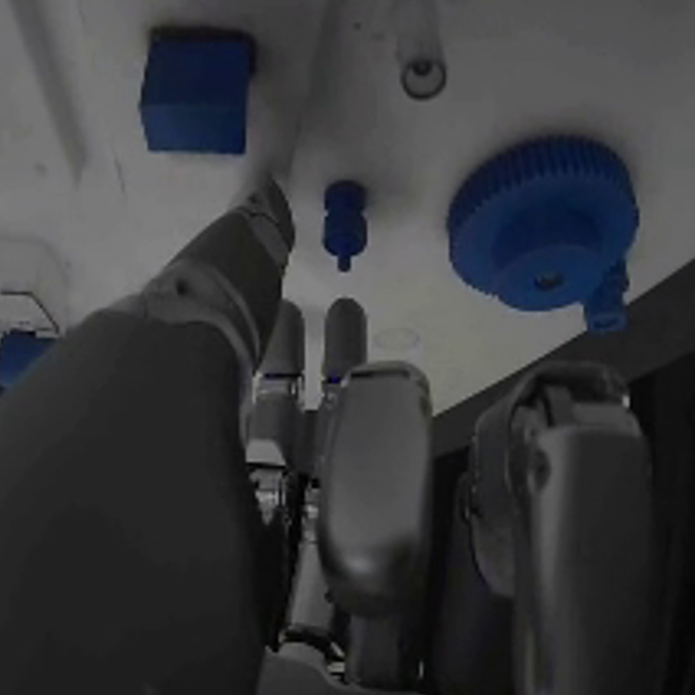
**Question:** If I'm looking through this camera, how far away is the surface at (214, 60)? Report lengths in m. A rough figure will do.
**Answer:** 0.08

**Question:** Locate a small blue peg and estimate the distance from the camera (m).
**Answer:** (345, 208), 0.13 metres

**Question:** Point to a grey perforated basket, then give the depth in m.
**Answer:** not found

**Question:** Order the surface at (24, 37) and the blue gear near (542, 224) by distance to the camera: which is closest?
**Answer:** surface at (24, 37)

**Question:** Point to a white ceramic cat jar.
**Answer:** not found

